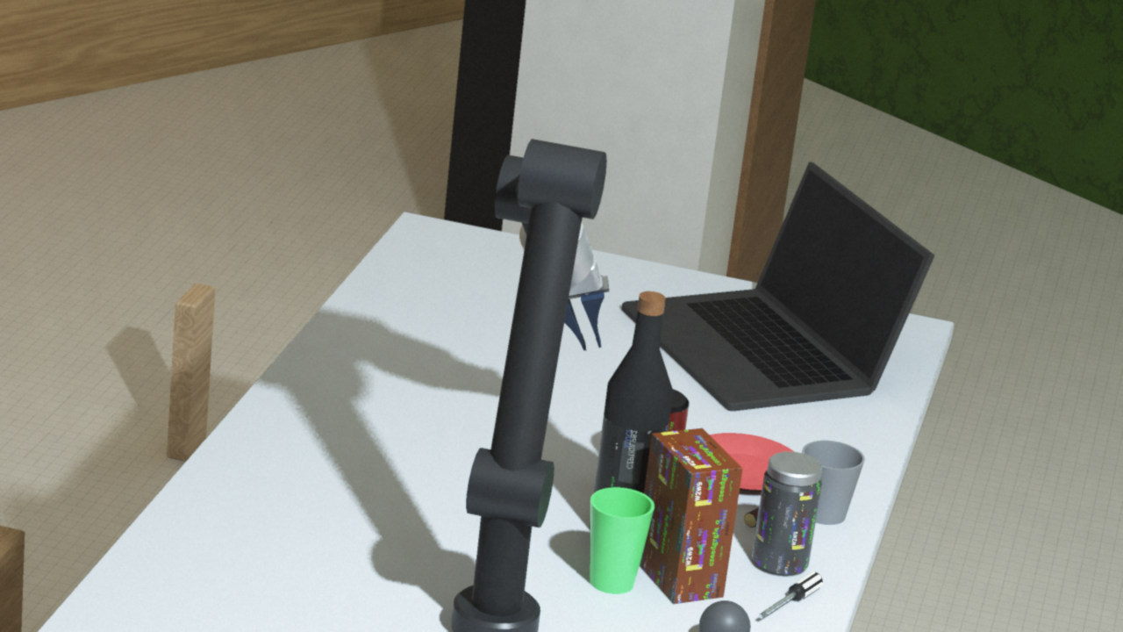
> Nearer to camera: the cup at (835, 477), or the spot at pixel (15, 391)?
cup at (835, 477)
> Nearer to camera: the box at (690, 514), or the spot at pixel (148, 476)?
box at (690, 514)
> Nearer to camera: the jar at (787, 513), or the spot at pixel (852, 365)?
jar at (787, 513)
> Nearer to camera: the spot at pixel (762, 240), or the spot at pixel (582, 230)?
spot at pixel (582, 230)
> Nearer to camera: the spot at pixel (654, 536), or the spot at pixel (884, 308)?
spot at pixel (654, 536)
